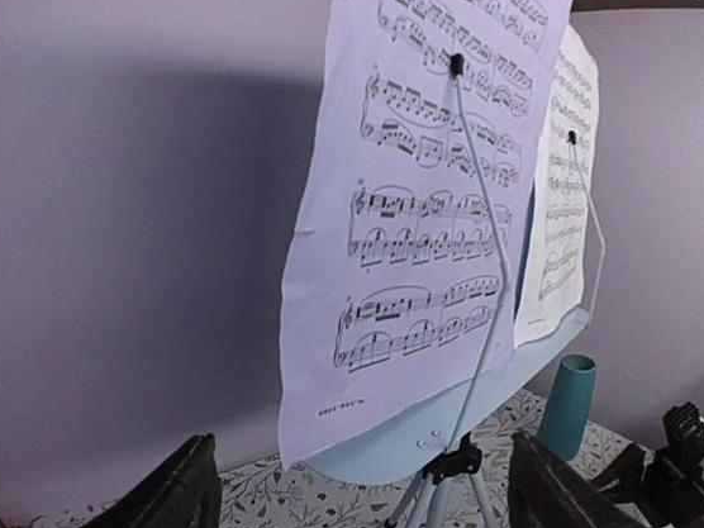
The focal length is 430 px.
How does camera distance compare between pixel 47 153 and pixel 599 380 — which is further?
pixel 599 380

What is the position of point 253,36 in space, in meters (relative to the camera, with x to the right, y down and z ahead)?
(-0.144, -0.327, 0.553)

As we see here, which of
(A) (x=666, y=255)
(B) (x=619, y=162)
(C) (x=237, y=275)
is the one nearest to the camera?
(C) (x=237, y=275)

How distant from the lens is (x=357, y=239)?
0.544 feet

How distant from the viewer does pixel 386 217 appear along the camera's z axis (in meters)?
0.176

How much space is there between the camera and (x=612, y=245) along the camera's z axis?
829 millimetres

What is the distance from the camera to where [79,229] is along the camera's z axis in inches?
19.26

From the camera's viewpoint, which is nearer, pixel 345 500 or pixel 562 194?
pixel 562 194

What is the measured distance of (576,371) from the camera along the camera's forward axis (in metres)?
0.695

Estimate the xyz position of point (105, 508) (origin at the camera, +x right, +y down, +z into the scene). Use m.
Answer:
(-0.425, 0.426, 0.584)

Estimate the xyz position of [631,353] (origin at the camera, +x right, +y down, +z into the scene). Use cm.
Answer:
(61.9, 20.8, 81.1)

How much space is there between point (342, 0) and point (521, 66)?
0.503 feet

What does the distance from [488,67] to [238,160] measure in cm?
46.0

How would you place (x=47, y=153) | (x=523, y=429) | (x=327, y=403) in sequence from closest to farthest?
(x=327, y=403), (x=47, y=153), (x=523, y=429)

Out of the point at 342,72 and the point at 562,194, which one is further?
the point at 562,194

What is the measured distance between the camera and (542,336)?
0.344 meters

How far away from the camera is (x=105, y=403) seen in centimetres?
57.1

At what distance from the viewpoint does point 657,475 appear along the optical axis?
0.299 m

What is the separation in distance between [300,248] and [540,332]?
0.887 feet

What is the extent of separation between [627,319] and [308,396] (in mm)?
904

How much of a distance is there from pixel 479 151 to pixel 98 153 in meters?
0.475

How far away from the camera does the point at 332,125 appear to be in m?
0.144

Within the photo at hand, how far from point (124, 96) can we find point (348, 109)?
0.464 meters
